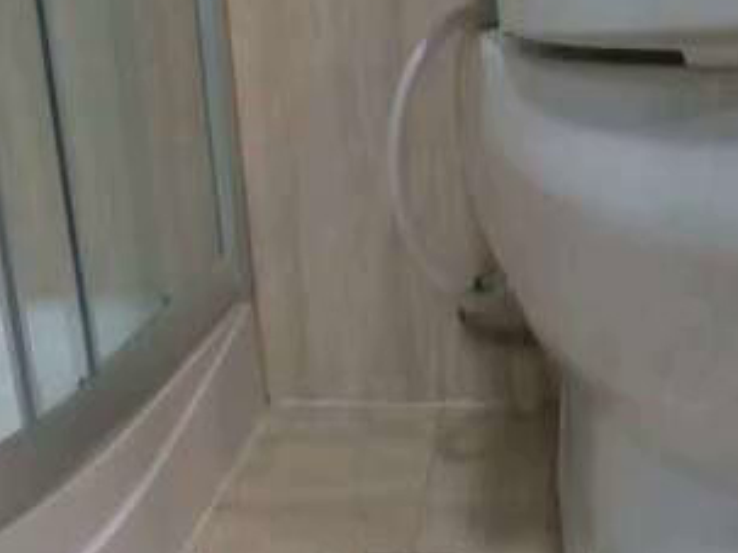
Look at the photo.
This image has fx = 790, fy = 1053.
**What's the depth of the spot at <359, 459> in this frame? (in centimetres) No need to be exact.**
107 cm

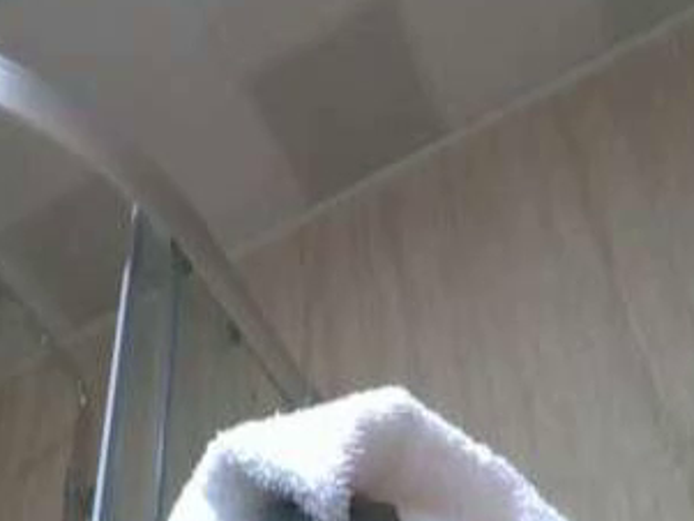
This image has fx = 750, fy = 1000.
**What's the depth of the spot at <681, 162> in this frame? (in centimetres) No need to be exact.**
122 cm

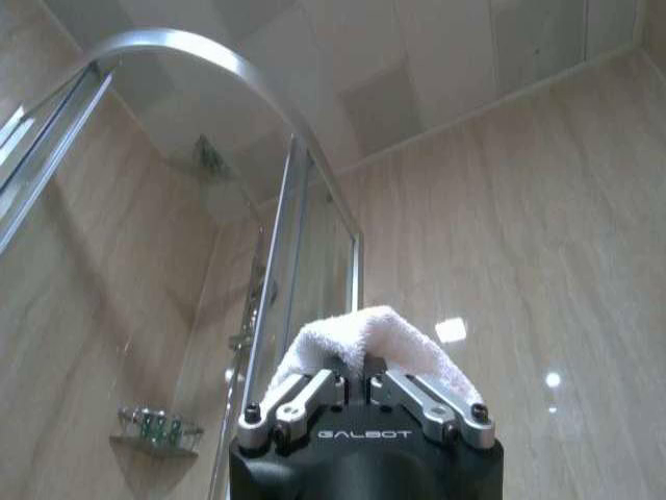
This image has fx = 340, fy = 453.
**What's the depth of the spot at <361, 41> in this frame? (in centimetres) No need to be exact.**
127 cm

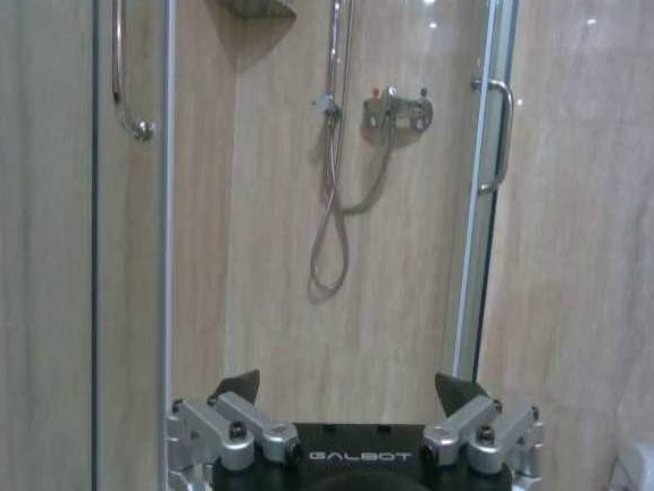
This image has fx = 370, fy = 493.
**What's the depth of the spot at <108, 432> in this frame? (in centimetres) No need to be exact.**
88 cm

